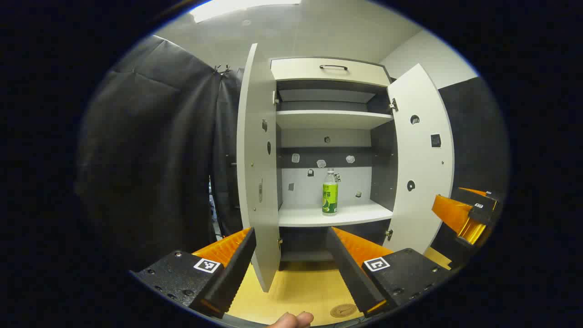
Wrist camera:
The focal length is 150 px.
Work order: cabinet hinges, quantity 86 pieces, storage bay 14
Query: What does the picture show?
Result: A fisheye view of an open white cabinet with a green container on a shelf, with black and orange gripper fingers in the foreground.
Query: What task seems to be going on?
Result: A gripper seems to be reaching toward an open cabinet, perhaps to pick up or place the green container.
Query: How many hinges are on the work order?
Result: 86 pieces
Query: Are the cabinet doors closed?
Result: No, they're open.
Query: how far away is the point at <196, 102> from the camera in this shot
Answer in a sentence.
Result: It's about 58 centimeters away.
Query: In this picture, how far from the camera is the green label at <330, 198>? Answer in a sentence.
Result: Its depth is about 53 centimeters.
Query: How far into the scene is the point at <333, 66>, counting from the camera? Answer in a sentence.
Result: It's 43 centimeters away.
